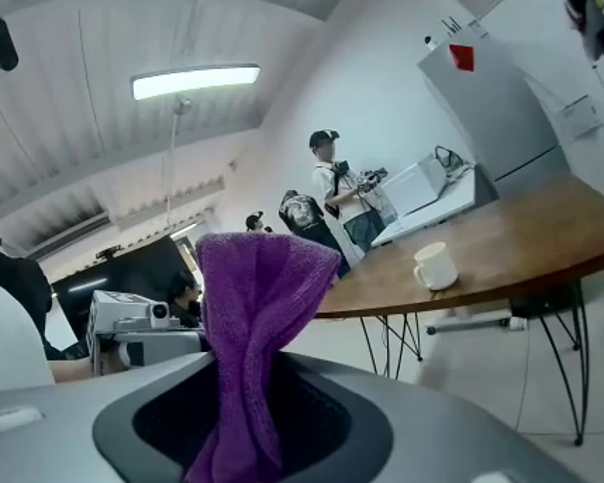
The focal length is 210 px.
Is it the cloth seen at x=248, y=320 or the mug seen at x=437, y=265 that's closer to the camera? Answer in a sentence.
The cloth is closer to the camera.

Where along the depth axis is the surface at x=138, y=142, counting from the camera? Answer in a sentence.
It's about 2.04 m away.

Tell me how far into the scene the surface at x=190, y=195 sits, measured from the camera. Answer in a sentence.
The surface at x=190, y=195 sits about 4.19 m away.

